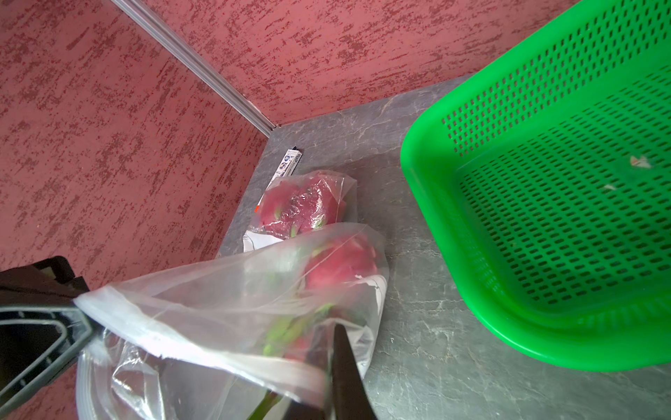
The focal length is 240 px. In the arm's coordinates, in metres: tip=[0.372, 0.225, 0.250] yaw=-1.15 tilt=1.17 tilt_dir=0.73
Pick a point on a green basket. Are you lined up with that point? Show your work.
Green basket: pixel (548, 219)
Going straight down, the gripper lands at: (462, 365)
Gap right in the image ≈ 0.125 m
Gap up in the image ≈ 0.124 m
Image right, in the arm's axes = (cos(yaw), sin(yaw)) = (cos(-1.15), sin(-1.15)) = (0.408, -0.913)
Image up, in the arm's axes = (-sin(yaw), cos(yaw)) = (0.913, 0.408)
Move = gap right × image right + gap up × image up = 0.125 × (0.408, -0.913) + 0.124 × (0.913, 0.408) = (0.164, -0.064) m
New position = tip + move = (0.372, 0.225) + (0.164, -0.064) = (0.536, 0.161) m
Length of the move = √(0.164² + (-0.064)²) = 0.176 m
Lined up (within 0.02 m)? 0.176 ≥ 0.02, so no
